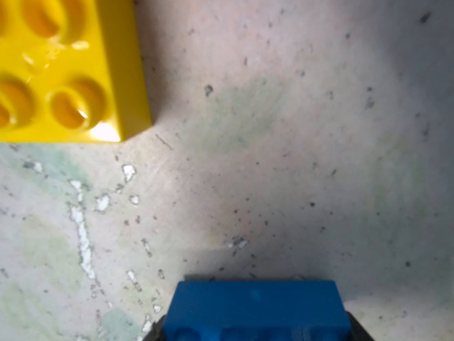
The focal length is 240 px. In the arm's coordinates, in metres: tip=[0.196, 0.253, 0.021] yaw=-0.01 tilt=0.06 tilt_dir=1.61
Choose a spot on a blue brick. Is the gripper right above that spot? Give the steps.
Blue brick: pixel (256, 320)
Where the gripper would land: (251, 321)
Gap right in the image ~ 0.002 m
Gap up in the image ~ 0.015 m
Image right, in the arm's axes = (cos(yaw), sin(yaw)) = (cos(-0.01), sin(-0.01)) = (1.000, -0.010)
Image up, in the arm's axes = (-sin(yaw), cos(yaw)) = (0.010, 1.000)
Move = gap right * image right + gap up * image up = 0.002 * (1.000, -0.010) + 0.015 * (0.010, 1.000) = (0.002, 0.015) m
Target = tip + move = (0.196, 0.253) + (0.002, 0.015) = (0.198, 0.268) m
Distance to move = sqrt(0.002**2 + 0.015**2) = 0.015 m
Lined up (within 0.02 m)? 0.015 < 0.02, so yes
